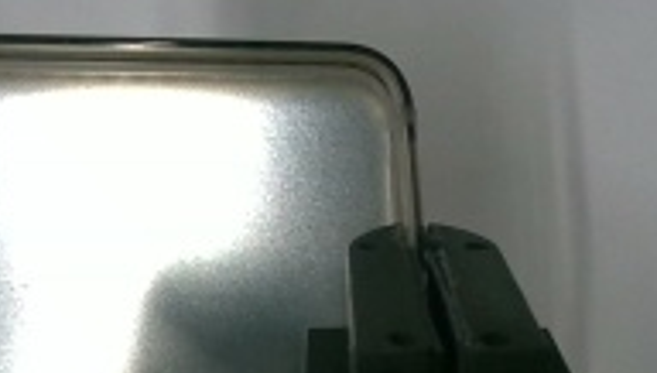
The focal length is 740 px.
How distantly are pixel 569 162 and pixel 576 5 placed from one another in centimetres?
3.3

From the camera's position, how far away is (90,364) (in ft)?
0.33

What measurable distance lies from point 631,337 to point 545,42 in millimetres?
62

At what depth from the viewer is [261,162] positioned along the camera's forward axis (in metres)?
0.10

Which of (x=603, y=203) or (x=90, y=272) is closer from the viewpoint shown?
(x=90, y=272)

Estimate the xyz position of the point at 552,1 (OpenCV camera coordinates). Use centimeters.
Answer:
(4.6, -3.8, 15.4)

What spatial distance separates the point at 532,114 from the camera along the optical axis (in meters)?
0.15

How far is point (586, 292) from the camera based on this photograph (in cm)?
13.5

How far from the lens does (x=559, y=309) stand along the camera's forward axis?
5.40 inches

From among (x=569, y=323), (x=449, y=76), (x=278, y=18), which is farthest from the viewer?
(x=278, y=18)

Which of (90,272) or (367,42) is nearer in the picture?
(90,272)

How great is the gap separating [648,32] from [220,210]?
0.09m

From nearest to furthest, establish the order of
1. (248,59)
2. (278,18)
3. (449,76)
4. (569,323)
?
1. (248,59)
2. (569,323)
3. (449,76)
4. (278,18)

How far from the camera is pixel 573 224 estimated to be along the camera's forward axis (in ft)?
0.46

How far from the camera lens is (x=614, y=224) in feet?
0.45

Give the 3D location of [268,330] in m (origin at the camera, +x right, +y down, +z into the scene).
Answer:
(-0.008, 0.019, 0.099)

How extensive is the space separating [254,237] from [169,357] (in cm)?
2.0

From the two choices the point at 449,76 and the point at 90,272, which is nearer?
the point at 90,272

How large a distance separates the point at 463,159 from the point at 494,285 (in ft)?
0.24

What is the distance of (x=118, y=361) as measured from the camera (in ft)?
0.33

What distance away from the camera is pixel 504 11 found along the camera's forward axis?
159mm

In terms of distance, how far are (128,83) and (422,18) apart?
89 millimetres

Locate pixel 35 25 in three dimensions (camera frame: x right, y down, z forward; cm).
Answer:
(-9.2, -5.0, 23.9)
